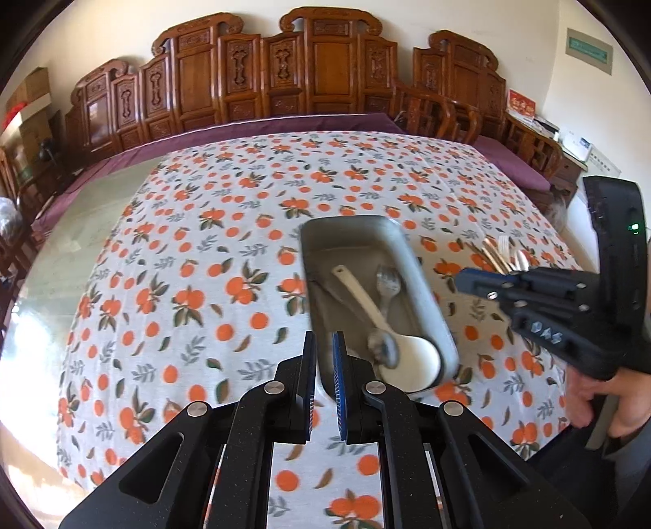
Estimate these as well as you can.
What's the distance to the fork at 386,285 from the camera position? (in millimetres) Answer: The fork at 386,285 appears at a camera distance of 275 mm.
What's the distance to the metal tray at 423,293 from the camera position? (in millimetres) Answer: The metal tray at 423,293 appears at a camera distance of 242 mm.
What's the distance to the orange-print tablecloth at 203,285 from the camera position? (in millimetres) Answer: The orange-print tablecloth at 203,285 appears at a camera distance of 290 mm.
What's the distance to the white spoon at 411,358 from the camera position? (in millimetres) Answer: The white spoon at 411,358 appears at a camera distance of 225 mm.
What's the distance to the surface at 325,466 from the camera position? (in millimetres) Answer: The surface at 325,466 appears at a camera distance of 174 mm.
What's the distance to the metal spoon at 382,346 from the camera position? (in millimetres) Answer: The metal spoon at 382,346 appears at a camera distance of 236 mm.
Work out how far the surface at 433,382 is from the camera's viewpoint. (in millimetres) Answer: The surface at 433,382 is at a depth of 206 mm.
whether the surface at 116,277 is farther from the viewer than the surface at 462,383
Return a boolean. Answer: True
